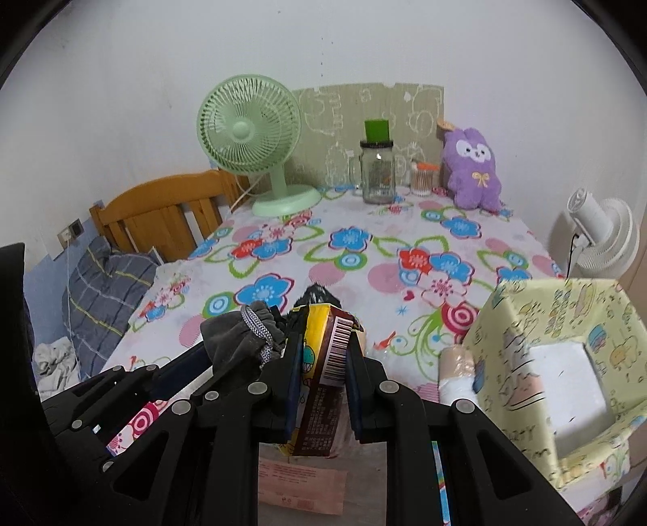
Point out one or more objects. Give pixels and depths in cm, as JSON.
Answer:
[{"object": "pale yellow patterned box", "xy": [522, 324], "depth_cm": 12.5}, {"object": "pouch", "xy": [238, 335], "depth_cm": 14.9}]

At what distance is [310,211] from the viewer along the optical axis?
543mm

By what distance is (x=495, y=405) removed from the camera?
130mm

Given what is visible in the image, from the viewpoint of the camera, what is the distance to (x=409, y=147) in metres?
0.550

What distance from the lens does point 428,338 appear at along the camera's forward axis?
24.5 centimetres

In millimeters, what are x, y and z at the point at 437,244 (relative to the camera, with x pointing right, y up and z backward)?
(193, 55, -380)

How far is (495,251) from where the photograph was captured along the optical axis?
1.130 feet

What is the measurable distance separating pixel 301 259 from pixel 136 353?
29.6 centimetres

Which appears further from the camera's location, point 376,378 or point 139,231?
point 139,231

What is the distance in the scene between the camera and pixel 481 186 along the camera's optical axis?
43.4 centimetres

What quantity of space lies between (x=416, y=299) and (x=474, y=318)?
77mm

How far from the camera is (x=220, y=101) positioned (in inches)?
13.92

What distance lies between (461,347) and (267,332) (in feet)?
0.579

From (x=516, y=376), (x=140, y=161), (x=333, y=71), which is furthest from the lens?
(x=140, y=161)

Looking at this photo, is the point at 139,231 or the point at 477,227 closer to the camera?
the point at 477,227

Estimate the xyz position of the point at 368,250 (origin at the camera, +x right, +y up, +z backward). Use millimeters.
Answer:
(74, 42, -388)

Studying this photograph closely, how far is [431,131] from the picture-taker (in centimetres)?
50.9

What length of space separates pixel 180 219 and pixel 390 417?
93.0 centimetres
